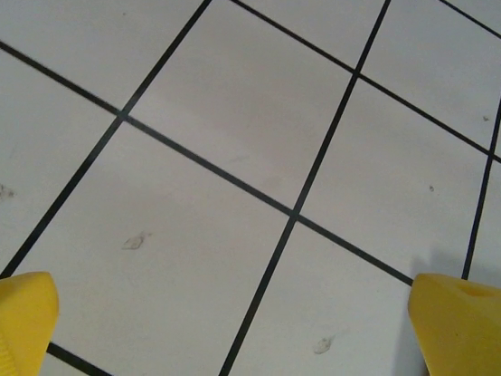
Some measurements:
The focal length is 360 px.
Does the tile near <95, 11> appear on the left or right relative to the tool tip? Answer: From what I can see, left.
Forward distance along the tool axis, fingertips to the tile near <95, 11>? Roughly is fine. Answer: Close to 14 cm.
